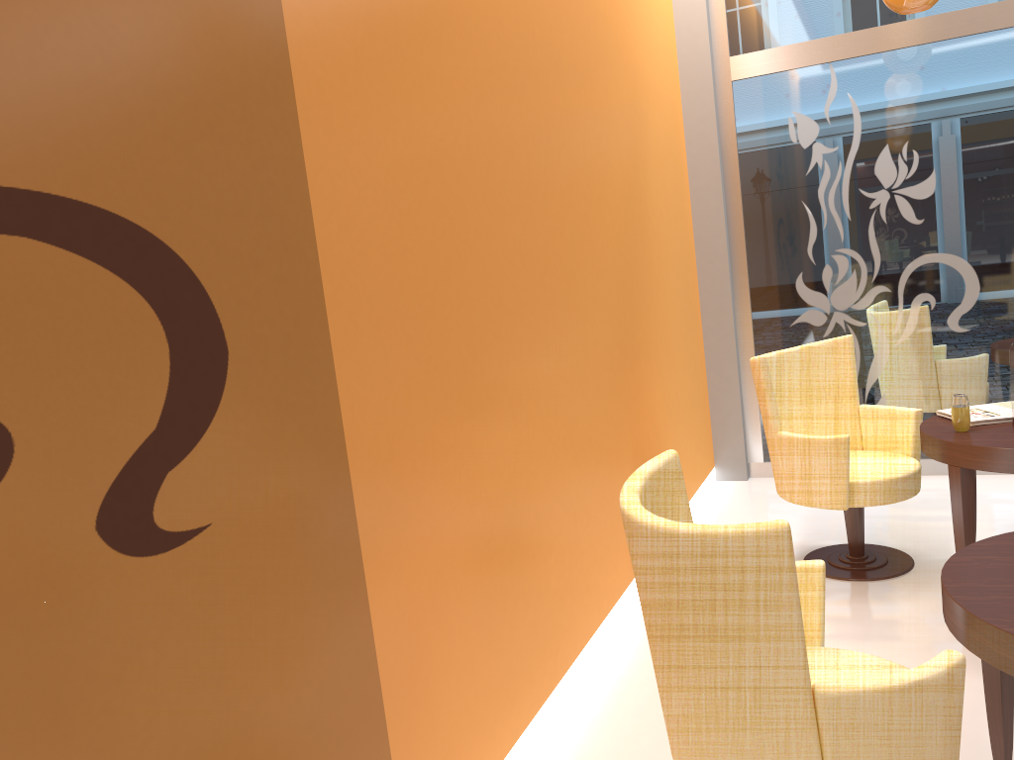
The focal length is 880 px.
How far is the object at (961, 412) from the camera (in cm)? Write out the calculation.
Endpoints: (959, 393), (961, 432)
Actual size ≈ 15.5 cm
Apparent size = √((961 - 959)² + (432 - 393)²) = 39 px
Distance = focal length · actual size / apparent size = 880 · 15.5 / 39 = 349.7 cm
